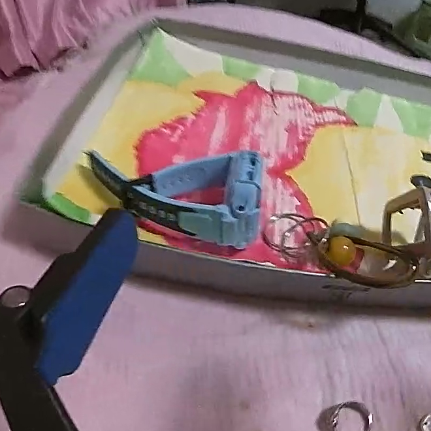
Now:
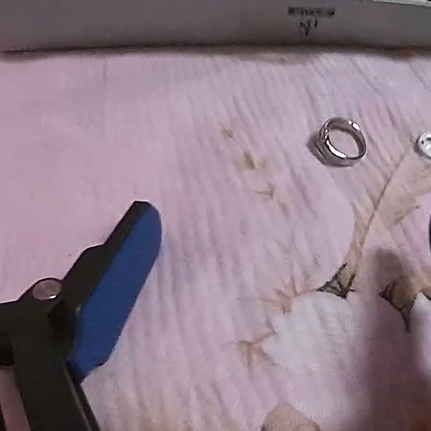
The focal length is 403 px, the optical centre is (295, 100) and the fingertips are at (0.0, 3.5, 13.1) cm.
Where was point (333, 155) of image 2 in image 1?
out of view
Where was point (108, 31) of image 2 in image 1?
[141, 267]
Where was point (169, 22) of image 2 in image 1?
[203, 277]
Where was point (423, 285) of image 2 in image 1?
out of view
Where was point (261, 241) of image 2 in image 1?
out of view
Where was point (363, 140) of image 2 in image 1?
[369, 420]
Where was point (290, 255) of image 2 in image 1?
out of view
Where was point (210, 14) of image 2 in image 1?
[244, 279]
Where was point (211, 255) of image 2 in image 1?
out of view
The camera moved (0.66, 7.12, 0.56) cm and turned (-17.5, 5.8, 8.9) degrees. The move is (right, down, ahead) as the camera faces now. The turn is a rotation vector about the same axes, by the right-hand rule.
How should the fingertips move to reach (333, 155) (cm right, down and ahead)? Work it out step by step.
Same point in image 1: out of view, so can't triangulate
Depth by eye ≈ 15.4 cm
Right of the camera = (x - centre x) * depth / focal length = (333 - 295) * 15.4 / 403 = 1.5 cm
Down from the camera = (y - centre y) * depth / focal length = (155 - 100) * 15.4 / 403 = 2.1 cm
Offset = (right, down, depth) - fingertips = (1.5, 2.1, 15.4) - (0.0, 3.5, 13.1) = (1.5, -1.4, 2.3) cm
Between the fingers? no
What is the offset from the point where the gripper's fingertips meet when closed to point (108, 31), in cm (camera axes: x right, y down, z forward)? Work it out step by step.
Same point in image 1: (141, 267)
Lens distortion: too large to triangulate
Depth by eye ≈ 17.4 cm
Right of the camera ≈ -8.9 cm
Down from the camera ≈ -3.3 cm
Offset = (right, down, depth) - fingertips = (-8.9, -3.3, 17.4) - (0.0, 3.5, 13.1) = (-8.9, -6.8, 4.3) cm
Between the fingers? no
